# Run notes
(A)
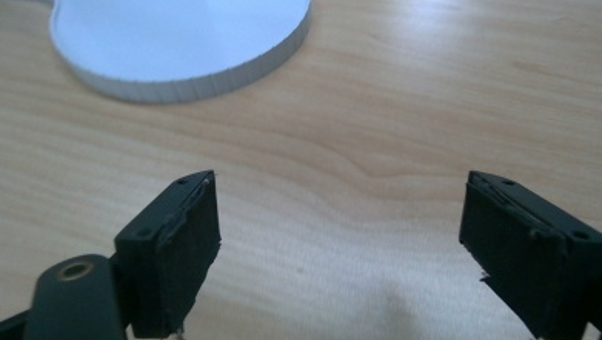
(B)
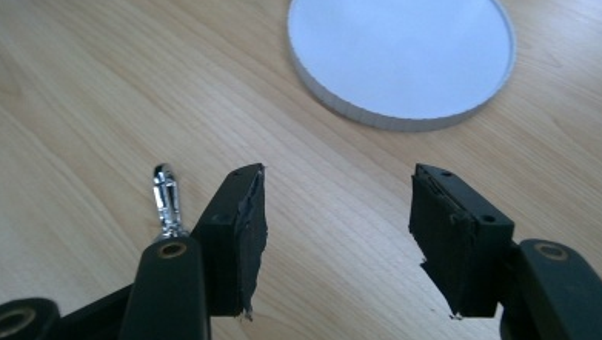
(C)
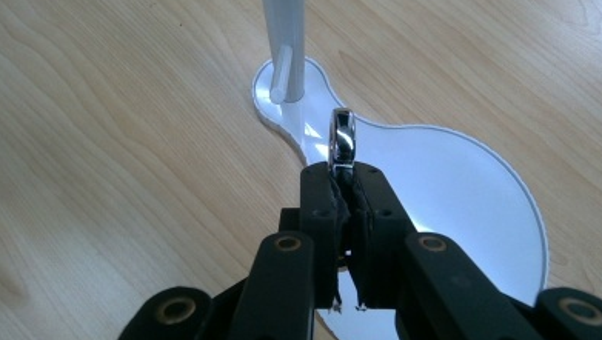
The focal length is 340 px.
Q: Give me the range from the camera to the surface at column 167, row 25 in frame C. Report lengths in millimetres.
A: 278
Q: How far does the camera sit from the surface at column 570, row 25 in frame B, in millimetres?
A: 267
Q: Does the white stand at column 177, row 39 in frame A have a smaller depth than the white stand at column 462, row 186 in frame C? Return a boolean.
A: true
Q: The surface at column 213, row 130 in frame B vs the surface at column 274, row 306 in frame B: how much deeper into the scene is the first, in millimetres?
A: 44
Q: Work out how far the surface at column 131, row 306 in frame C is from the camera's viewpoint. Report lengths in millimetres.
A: 234
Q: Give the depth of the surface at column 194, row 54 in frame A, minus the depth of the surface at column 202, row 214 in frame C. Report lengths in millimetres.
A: -51
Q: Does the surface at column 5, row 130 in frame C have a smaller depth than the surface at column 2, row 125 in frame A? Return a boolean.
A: false
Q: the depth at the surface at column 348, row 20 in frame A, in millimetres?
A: 232
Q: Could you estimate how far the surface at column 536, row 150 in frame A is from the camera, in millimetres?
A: 168
